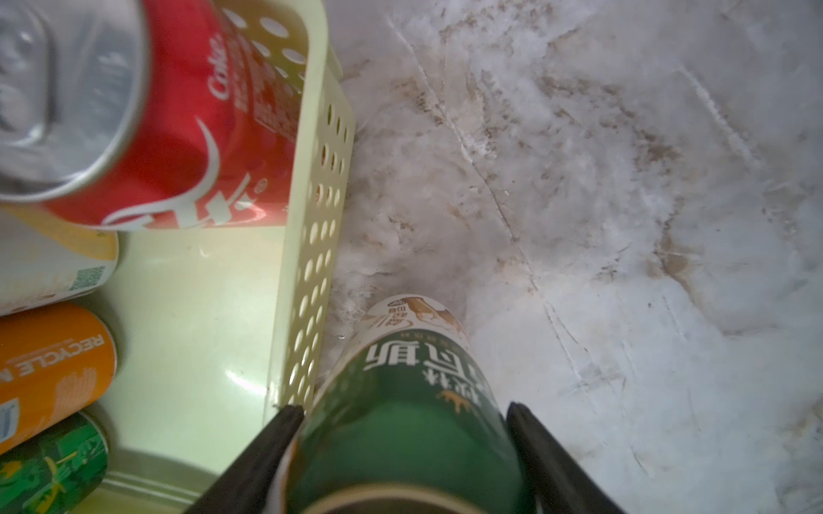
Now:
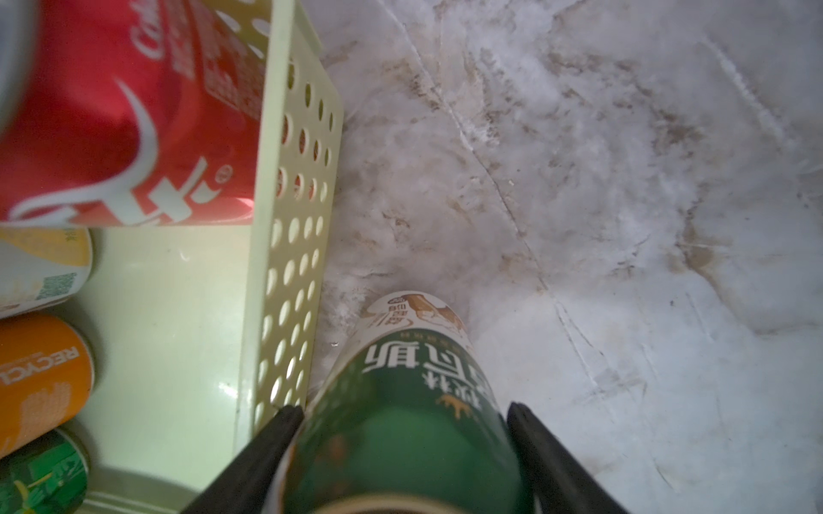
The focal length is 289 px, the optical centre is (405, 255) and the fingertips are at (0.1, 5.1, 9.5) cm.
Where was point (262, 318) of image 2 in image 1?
[291, 309]
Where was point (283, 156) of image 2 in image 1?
[312, 171]
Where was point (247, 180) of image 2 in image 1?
[277, 190]
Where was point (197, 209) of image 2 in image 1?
[236, 214]
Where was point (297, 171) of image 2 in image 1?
[318, 181]
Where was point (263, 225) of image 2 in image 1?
[296, 230]
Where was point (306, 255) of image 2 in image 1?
[321, 254]
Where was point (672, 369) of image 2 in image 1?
[649, 365]
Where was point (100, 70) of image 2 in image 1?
[186, 110]
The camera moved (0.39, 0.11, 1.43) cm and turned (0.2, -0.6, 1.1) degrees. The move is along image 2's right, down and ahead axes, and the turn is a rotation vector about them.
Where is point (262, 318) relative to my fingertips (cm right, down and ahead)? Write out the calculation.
Match in image 1: (291, 309)
Lens distortion: small
With the camera's turn undone = (291, 309) rotated by (-0.2, 0.6, -1.1) degrees = (295, 312)
Parallax in x = 295 − 262 = 33 px
Pixels from centre = 295 − 405 = -110 px
Depth = (focal length × move right − pixels from centre × move ahead) ÷ parallax = (289 × 0.39 − (-110) × 1.43) ÷ 33 = (112.71 − (-157.3)) ÷ 33 = 270.01 ÷ 33 = 8.2 cm
Right of the camera = (x − centre x) × depth ÷ focal length = (262 − 405) × 8.2 ÷ 289 = -4.1 cm
Down from the camera = (y − centre y) × depth ÷ focal length = (318 − 255) × 8.2 ÷ 289 = 1.8 cm
From the fingertips = (right, down, depth) − fingertips = (-4.1, 1.8, 8.2) − (0.1, 5.1, 9.5) = (-4.2, -3.3, -1.3) cm
If I closed now, would that point be between the fingertips? no
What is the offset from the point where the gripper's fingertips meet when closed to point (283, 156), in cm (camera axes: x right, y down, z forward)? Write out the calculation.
Match in image 1: (312, 171)
Lens distortion: small
With the camera's turn undone = (312, 171) rotated by (-0.2, 0.6, -1.1) degrees = (314, 174)
Parallax in x = 314 − 283 = 31 px
Pixels from centre = 314 − 405 = -91 px
Depth = (focal length × move right − pixels from centre × move ahead) ÷ parallax = (289 × 0.39 − (-91) × 1.43) ÷ 31 = (112.71 − (-130.13)) ÷ 31 = 242.84 ÷ 31 = 7.8 cm
Right of the camera ≈ -3.3 cm
Down from the camera ≈ -2.5 cm
From the fingertips = (right, down, depth) − fingertips = (-3.3, -2.5, 7.8) − (0.1, 5.1, 9.5) = (-3.4, -7.6, -1.7) cm
If I closed now, would that point be between the fingertips? no
